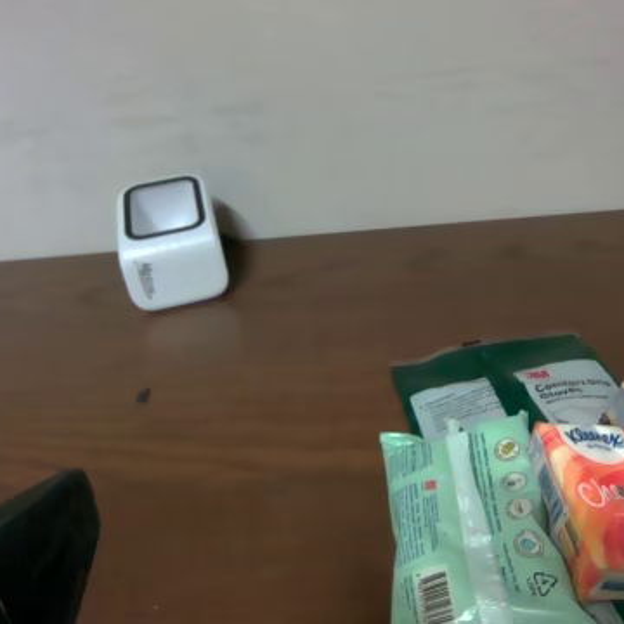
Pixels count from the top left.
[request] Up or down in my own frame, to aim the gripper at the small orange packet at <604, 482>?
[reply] Down
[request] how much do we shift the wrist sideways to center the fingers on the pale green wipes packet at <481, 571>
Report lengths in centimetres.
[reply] Right by 4.6 cm
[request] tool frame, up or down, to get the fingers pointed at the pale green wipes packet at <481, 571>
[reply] Down
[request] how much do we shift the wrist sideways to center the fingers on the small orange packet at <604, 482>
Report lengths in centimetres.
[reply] Right by 10.1 cm
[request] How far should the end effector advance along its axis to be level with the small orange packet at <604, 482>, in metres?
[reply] 0.119 m
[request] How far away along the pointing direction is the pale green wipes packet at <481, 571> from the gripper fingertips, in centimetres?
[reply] 9.6 cm
